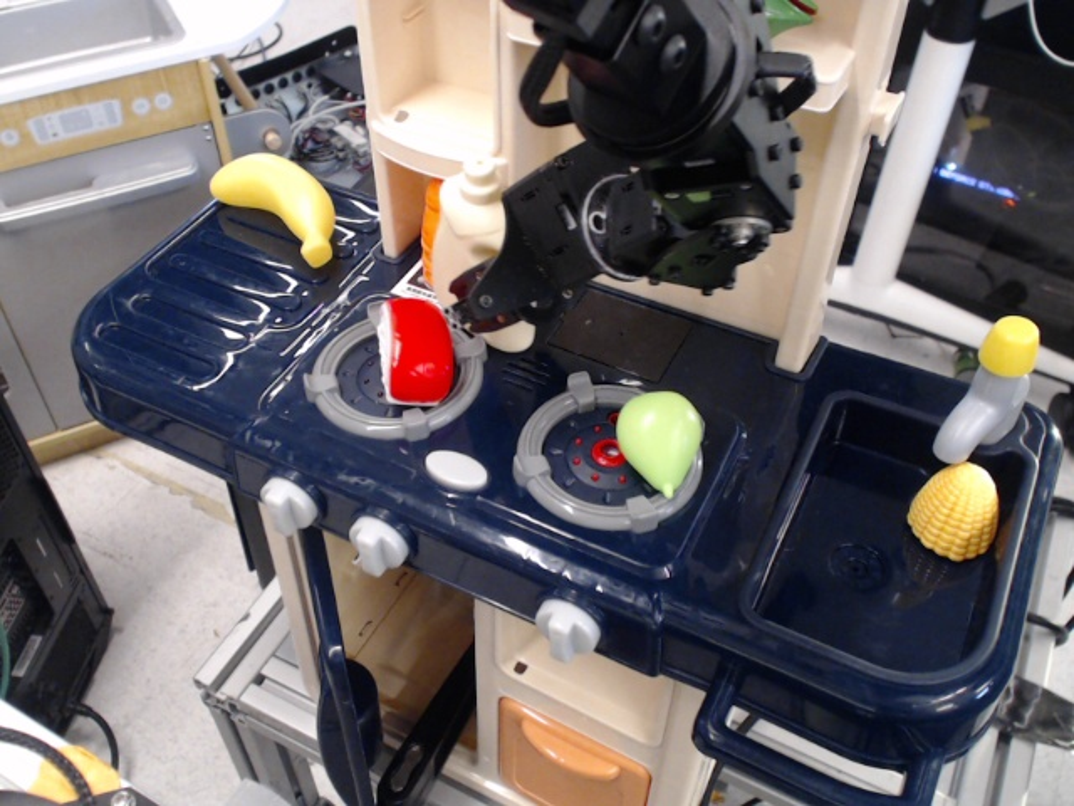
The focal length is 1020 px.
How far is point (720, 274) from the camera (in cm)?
36.2
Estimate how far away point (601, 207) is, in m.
0.377
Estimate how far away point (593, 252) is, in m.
0.374
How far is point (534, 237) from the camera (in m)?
0.408
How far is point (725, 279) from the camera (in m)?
0.368
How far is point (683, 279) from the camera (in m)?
0.370
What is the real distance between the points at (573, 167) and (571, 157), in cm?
0.4
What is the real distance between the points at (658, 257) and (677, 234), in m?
0.010
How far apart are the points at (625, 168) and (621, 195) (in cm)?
2.2
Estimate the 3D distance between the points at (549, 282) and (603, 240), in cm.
4.6
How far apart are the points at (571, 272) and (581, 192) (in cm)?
3.6
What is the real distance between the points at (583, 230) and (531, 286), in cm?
4.4
